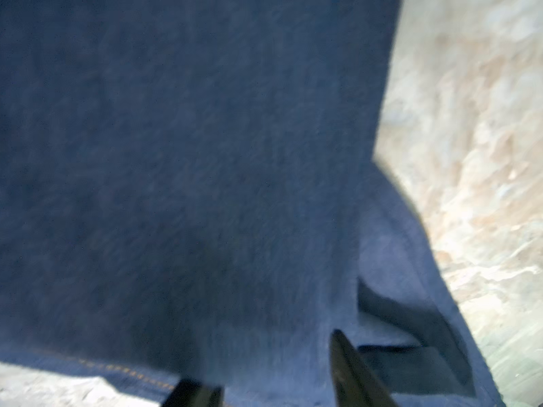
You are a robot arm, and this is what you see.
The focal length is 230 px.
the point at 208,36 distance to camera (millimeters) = 72
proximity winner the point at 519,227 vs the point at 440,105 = point at 440,105
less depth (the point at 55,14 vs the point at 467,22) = point at 55,14
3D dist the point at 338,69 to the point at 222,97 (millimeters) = 45
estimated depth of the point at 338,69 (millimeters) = 87
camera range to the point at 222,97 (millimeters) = 80
